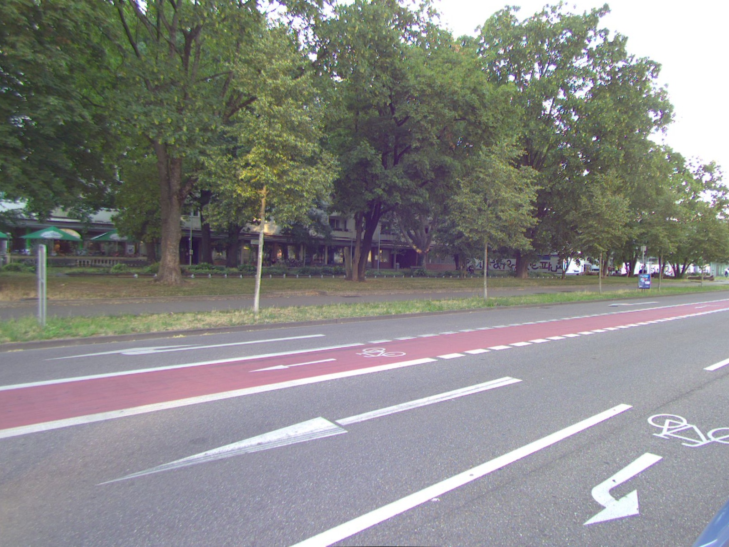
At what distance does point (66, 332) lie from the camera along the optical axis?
9102 mm

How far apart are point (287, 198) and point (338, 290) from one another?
8.12 metres

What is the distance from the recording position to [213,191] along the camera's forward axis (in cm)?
1305

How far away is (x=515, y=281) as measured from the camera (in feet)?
94.2

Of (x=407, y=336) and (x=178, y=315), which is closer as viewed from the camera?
(x=407, y=336)

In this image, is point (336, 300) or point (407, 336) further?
point (336, 300)

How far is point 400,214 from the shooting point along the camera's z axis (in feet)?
81.4

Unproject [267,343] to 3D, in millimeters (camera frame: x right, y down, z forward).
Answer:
(-1889, 1311, 8930)

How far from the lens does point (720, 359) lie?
7.47 metres

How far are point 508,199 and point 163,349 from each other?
550 inches

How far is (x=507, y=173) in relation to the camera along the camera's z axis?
18.5 meters

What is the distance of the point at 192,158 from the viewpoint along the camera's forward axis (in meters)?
12.3

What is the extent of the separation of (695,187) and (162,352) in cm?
6575

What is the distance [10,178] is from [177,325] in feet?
17.3

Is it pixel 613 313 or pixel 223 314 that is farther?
pixel 613 313

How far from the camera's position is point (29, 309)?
1228cm

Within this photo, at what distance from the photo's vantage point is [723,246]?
3605 centimetres

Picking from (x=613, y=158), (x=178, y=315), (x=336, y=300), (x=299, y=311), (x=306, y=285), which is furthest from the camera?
(x=613, y=158)

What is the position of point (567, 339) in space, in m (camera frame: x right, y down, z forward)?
(4.30, 1.35, 9.38)

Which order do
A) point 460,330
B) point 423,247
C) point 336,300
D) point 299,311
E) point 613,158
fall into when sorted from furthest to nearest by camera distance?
point 423,247 > point 613,158 > point 336,300 > point 299,311 > point 460,330

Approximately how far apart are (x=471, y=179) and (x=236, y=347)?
16739 mm

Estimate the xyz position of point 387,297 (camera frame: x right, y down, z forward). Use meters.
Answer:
(0.99, 0.95, 18.65)

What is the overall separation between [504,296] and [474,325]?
999 cm
